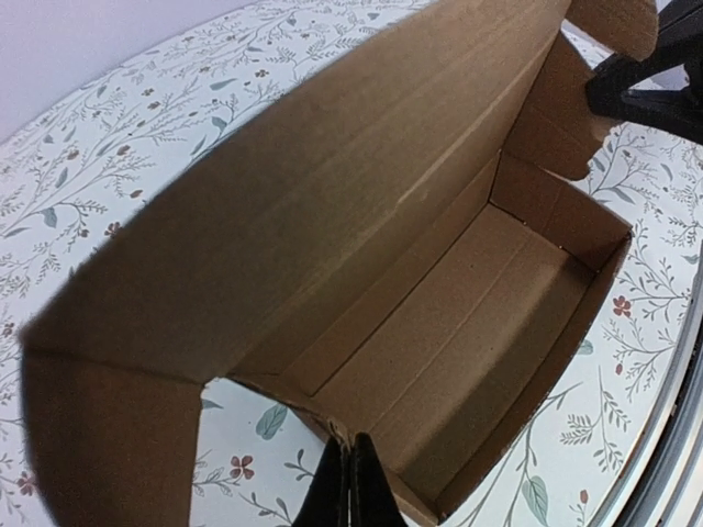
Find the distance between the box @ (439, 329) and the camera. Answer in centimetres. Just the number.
20.4
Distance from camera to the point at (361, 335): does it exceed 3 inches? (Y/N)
Y.
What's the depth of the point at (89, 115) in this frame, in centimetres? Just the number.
36.2
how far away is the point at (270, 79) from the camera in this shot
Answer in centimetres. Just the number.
37.0
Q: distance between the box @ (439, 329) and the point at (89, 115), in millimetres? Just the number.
455
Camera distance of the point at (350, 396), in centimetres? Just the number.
18.9
